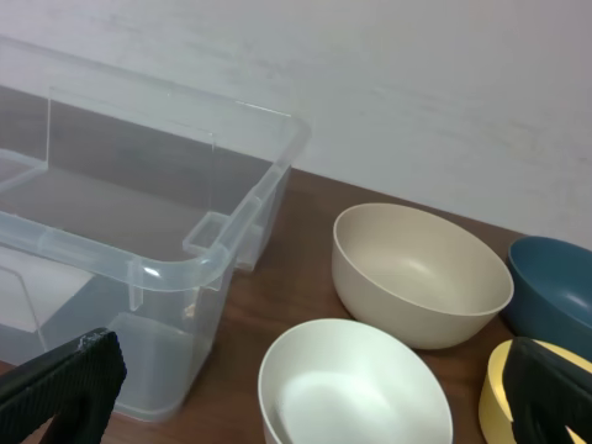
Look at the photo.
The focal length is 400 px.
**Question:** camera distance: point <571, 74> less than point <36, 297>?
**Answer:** no

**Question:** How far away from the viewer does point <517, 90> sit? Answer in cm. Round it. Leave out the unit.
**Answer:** 50

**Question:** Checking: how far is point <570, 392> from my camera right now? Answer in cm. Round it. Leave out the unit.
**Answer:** 7

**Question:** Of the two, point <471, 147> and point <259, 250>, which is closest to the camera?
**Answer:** point <259, 250>

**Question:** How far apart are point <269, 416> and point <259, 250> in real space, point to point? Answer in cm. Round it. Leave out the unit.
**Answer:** 18

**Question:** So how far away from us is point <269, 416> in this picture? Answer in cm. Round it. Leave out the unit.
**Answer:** 25

